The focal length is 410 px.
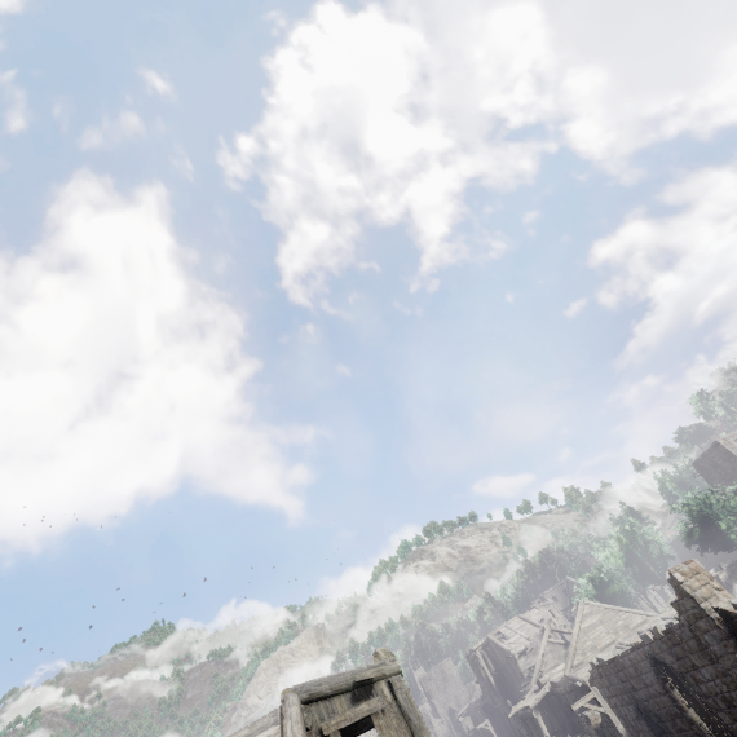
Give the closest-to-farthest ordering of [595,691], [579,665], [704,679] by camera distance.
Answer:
1. [704,679]
2. [595,691]
3. [579,665]

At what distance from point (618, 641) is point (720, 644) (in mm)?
19606

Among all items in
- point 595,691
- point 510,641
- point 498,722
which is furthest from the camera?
point 498,722

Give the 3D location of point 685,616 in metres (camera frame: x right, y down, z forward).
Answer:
(11.40, 8.96, 15.17)

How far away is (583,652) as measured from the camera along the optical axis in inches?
1175

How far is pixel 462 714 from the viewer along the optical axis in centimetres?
5935

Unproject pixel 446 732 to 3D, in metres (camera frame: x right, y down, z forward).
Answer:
(12.46, 58.78, 66.65)

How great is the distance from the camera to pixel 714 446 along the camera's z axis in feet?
126

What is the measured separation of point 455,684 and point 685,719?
67.0 metres

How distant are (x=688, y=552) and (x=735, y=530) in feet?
51.5

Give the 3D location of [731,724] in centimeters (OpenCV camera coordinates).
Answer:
(1304, 1288, 1520)

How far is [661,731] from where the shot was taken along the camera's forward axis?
61.1 feet

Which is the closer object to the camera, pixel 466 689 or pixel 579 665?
pixel 579 665

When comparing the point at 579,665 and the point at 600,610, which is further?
the point at 600,610

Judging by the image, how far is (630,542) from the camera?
42.5 m

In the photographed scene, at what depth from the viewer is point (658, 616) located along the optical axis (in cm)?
3110

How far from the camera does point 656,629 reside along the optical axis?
1687 cm

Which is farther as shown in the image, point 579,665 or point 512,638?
point 512,638

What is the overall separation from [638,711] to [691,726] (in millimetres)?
2614

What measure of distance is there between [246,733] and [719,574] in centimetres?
3447

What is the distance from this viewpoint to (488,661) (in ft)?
169

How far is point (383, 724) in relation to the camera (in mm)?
8571

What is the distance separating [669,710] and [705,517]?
66.9ft
